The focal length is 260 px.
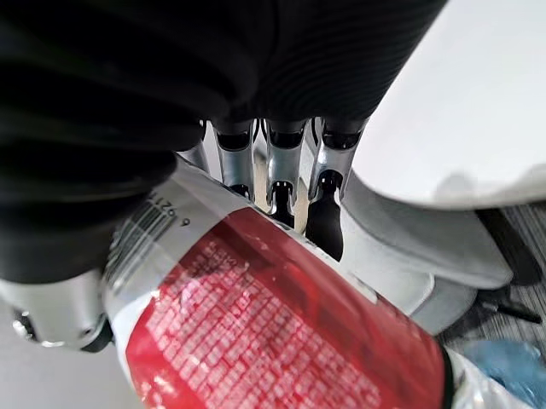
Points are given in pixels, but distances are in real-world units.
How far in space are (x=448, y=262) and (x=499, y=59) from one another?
1.261ft

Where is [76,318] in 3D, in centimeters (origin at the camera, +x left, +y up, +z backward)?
(5.3, -2.9, -7.3)

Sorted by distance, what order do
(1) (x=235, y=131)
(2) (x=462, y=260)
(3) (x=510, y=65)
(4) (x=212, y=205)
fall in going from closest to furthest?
1. (4) (x=212, y=205)
2. (1) (x=235, y=131)
3. (3) (x=510, y=65)
4. (2) (x=462, y=260)

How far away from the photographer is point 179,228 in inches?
2.85

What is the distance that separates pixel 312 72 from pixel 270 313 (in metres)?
0.06

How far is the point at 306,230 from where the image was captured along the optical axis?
0.445 feet

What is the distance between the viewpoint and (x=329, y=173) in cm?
13.2

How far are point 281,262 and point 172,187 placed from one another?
0.131ft

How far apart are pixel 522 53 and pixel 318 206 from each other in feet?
0.54

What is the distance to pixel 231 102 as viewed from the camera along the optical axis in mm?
55

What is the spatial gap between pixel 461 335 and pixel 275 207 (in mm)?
795

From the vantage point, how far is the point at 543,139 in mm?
139

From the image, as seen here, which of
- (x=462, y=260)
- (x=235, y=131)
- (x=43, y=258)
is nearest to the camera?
(x=43, y=258)

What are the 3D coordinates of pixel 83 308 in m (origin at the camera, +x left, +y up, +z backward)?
(0.051, -0.026, -0.072)

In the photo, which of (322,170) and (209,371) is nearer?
(209,371)

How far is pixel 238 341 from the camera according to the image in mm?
62

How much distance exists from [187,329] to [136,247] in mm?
27

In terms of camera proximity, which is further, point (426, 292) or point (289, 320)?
point (426, 292)

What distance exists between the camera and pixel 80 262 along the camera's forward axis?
0.06 m

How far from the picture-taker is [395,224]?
1.536 feet

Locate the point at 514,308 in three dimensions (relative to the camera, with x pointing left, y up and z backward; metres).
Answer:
(-0.554, -0.207, -0.568)

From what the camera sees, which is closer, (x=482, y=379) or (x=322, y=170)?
(x=482, y=379)

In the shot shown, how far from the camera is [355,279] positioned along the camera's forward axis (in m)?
0.08
